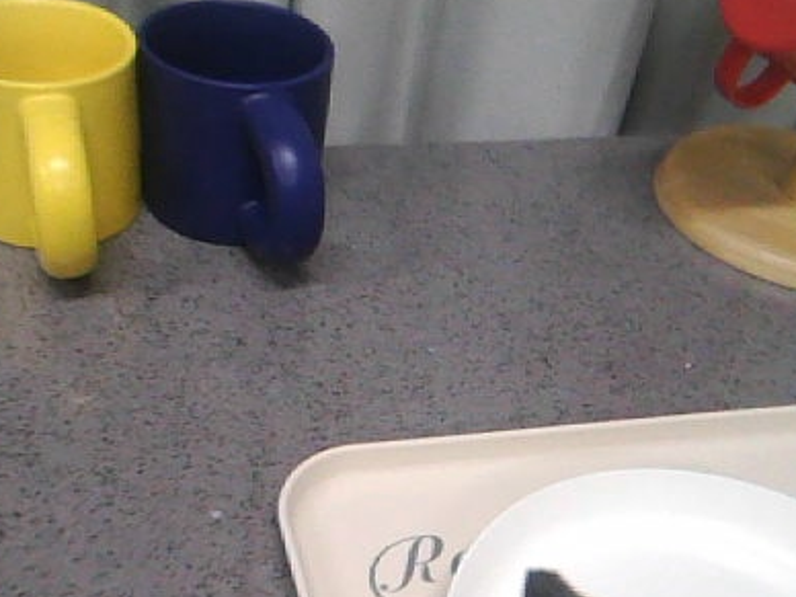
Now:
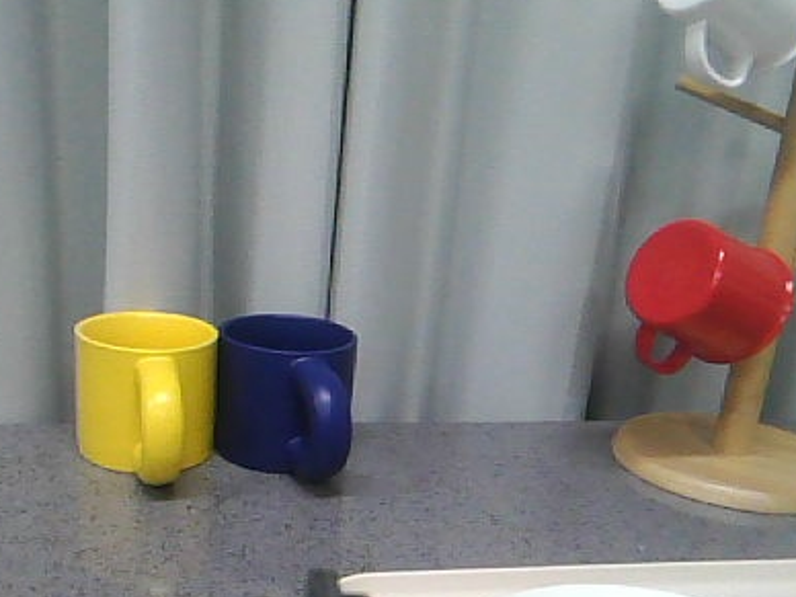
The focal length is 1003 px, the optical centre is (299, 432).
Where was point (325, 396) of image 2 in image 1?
[288, 157]
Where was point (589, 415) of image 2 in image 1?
[626, 126]
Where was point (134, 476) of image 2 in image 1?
[35, 258]
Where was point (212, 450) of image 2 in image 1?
[140, 206]
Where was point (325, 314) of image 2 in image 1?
[288, 0]
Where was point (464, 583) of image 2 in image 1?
[467, 445]
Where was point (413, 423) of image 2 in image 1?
[402, 147]
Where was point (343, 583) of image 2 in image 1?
[313, 460]
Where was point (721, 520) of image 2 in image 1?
[786, 311]
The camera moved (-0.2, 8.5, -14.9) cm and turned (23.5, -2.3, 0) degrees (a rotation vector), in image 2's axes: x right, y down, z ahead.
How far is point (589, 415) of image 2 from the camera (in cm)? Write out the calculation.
Same point in image 1: (626, 126)
Lens distortion: small
Corrected for the turn = (626, 126) rotated by (-23.5, 2.3, 0) degrees = (658, 546)
Shift in y = 546 - 415 = 131 px
Pixels from centre = 546 - 432 = 114 px
Depth = (focal length × move down - pixels from centre × move ahead) / shift = (1003 × 8.5 - 114 × (-14.9)) / 131 = (8525.5 - (-1698.6)) / 131 = 10224.1 / 131 = 78.0 cm
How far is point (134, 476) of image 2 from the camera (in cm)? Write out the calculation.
Same point in image 1: (35, 258)
Lens distortion: small
Corrected for the turn = (35, 258) rotated by (-23.5, 2.3, 0) degrees = (75, 675)
Shift in y = 675 - 476 = 199 px
Pixels from centre = 675 - 432 = 243 px
Depth = (focal length × move down - pixels from centre × move ahead) / shift = (1003 × 8.5 - 243 × (-14.9)) / 199 = (8525.5 - (-3620.7)) / 199 = 12146.2 / 199 = 61.0 cm
